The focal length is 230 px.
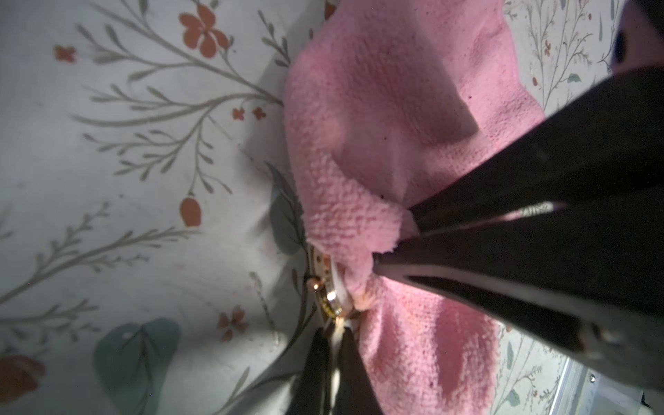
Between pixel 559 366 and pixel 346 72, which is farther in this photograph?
pixel 559 366

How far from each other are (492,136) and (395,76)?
3.29 inches

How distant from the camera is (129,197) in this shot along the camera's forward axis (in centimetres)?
6.4

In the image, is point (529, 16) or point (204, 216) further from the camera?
point (529, 16)

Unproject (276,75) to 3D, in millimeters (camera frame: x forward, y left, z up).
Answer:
(82, 19, 44)

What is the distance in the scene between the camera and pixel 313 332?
0.314ft

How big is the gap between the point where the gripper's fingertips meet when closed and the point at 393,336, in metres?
0.03

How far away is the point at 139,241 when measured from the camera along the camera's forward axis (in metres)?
0.07

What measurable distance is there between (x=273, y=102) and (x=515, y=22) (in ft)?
0.60

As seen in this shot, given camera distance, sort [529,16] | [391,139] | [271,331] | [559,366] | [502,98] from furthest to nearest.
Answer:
[559,366], [529,16], [502,98], [391,139], [271,331]

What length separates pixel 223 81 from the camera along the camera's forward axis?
7.4cm

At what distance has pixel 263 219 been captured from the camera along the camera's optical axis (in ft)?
0.27

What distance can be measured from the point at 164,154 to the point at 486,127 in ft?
0.54

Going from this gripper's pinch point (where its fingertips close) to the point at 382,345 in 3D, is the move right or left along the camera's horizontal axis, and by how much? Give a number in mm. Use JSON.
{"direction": "right", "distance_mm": 21}

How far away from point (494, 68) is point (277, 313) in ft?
0.57

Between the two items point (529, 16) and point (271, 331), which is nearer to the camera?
point (271, 331)

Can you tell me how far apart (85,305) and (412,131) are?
0.425 ft

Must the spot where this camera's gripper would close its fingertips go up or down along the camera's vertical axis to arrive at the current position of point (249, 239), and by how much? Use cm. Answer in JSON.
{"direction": "up", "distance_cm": 4.0}

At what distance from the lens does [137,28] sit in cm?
6.3

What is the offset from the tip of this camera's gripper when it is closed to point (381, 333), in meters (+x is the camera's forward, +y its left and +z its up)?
(0.001, -0.021, 0.002)

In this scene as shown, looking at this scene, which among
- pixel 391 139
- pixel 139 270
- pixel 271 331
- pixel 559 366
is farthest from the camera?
pixel 559 366

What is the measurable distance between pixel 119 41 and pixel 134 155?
2.8 cm

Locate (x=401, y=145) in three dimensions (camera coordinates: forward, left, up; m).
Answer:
(0.110, -0.033, 0.027)

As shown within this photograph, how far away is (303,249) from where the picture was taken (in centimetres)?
9.1

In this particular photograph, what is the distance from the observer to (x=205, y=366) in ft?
0.25

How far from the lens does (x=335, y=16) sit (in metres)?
0.09

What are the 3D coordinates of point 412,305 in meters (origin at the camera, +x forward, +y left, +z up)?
(0.107, -0.037, -0.042)
